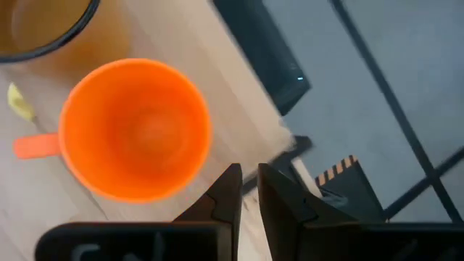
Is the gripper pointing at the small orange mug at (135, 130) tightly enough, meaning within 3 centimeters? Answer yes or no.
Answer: No.
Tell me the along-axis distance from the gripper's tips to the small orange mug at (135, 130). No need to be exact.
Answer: 6 centimeters.
